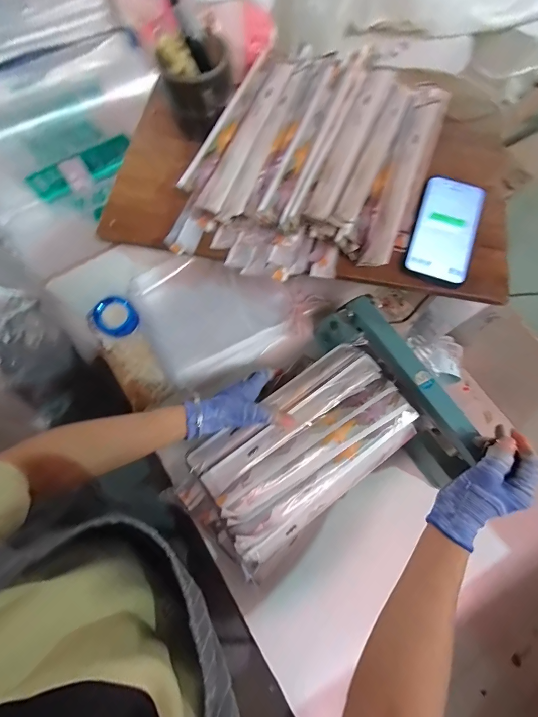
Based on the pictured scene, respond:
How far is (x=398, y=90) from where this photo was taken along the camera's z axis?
0.47 meters

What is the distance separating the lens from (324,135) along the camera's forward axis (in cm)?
43.3

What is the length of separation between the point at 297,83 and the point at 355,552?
0.69m

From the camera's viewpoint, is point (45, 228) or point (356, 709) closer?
point (356, 709)

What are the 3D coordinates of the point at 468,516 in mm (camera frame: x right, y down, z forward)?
(214, 170, 349)

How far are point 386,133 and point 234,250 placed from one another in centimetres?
26.8

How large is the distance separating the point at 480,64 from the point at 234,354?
1.35 metres

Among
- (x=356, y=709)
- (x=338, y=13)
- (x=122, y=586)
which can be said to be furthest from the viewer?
(x=338, y=13)

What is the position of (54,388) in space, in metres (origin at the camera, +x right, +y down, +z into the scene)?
(-0.467, 0.065, 0.707)

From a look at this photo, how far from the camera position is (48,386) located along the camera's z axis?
27.09 inches

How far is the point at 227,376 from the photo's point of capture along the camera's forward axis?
0.55 m

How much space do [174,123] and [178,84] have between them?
0.146 feet

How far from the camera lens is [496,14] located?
1.00m

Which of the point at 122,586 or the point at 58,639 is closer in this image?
the point at 58,639

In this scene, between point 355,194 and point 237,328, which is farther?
point 237,328

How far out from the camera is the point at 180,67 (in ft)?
1.32

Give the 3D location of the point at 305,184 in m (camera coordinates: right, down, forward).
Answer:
(0.046, -0.219, 0.411)

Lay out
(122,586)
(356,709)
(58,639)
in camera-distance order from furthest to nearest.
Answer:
(356,709) > (122,586) > (58,639)

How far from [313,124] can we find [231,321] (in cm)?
31.4

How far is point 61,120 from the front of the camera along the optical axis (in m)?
0.74

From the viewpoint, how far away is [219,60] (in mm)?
411

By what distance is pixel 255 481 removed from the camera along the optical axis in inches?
15.54

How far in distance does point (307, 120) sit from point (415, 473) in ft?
1.73
